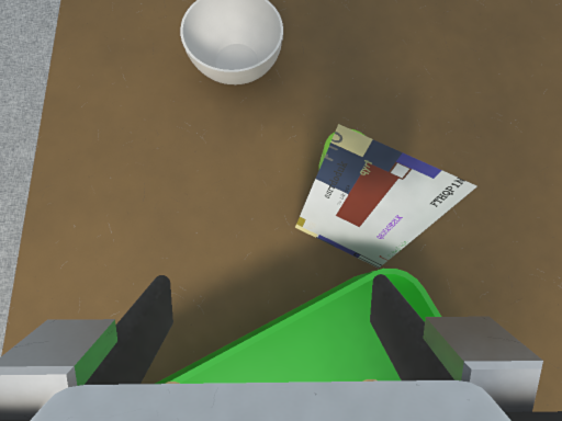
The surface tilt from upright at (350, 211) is 16 deg.
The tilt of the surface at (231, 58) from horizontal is 0 deg.
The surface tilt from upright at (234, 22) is 38 deg.
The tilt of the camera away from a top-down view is 16 deg.
